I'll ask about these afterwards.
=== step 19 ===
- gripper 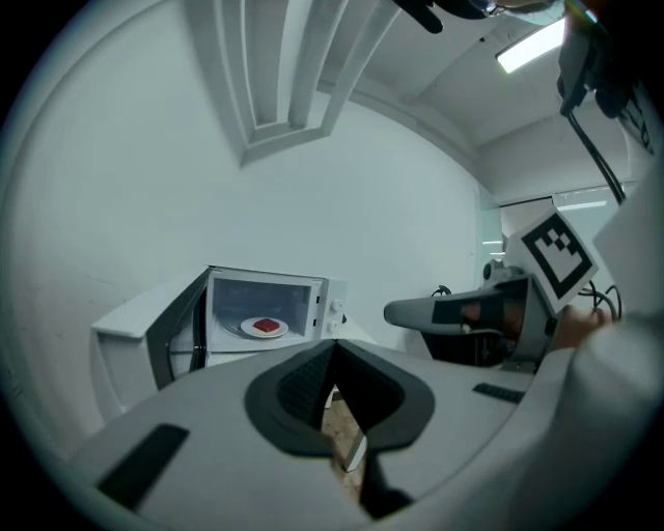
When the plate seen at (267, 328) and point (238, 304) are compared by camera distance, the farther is point (238, 304).
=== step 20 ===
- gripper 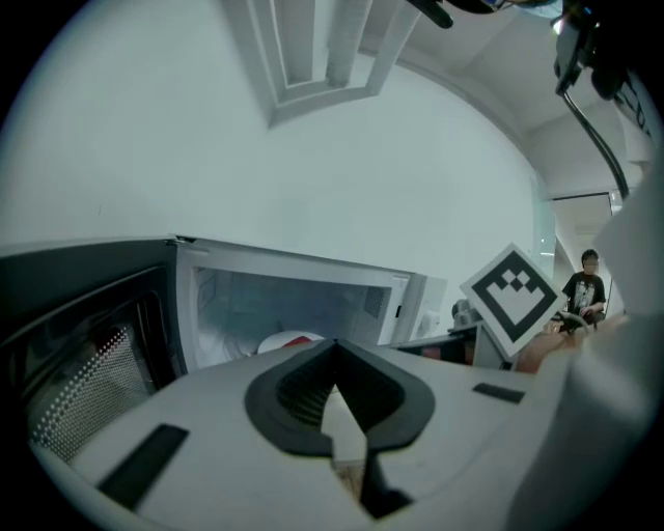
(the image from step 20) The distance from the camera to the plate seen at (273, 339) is 28.4 cm.
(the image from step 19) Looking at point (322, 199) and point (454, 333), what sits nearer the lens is point (454, 333).
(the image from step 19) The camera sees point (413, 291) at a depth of 122.3 cm.
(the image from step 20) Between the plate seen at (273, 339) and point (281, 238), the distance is 47.2 cm.
